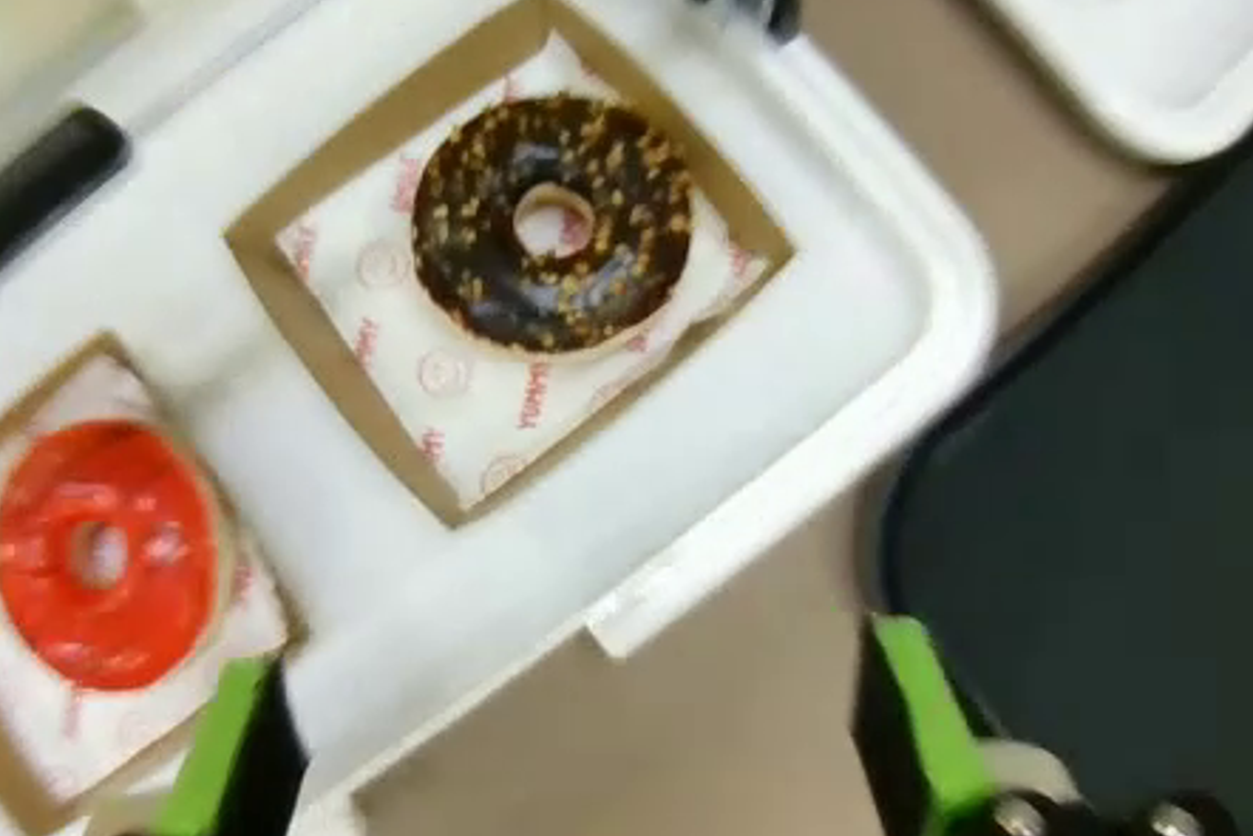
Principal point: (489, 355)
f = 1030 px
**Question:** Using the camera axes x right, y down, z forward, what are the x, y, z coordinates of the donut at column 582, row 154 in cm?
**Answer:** 3.0, -6.6, 33.0

